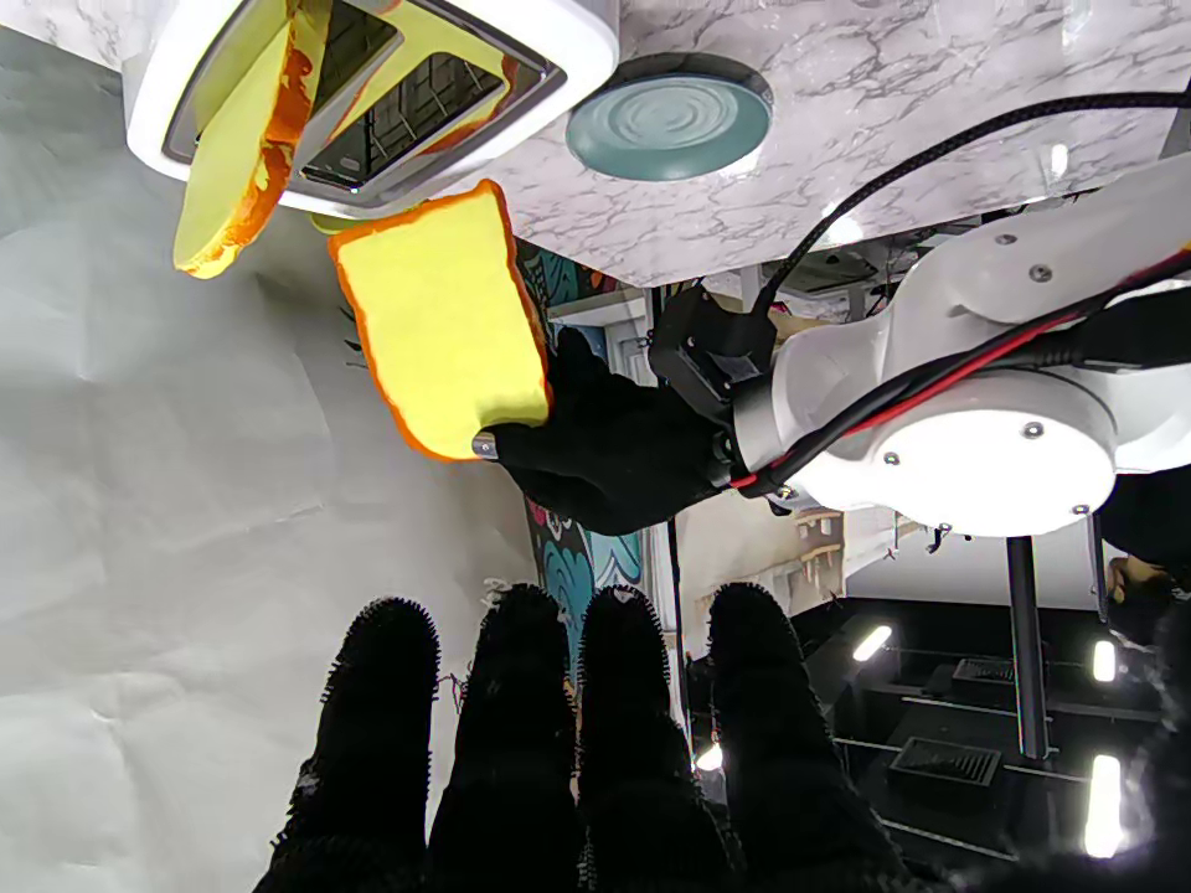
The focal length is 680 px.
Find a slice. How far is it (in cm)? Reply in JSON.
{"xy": [427, 264], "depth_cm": 34.7}
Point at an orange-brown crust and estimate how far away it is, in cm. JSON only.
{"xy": [410, 215], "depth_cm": 33.9}
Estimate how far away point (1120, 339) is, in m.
0.179
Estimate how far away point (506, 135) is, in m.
0.306
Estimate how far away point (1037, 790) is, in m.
3.995
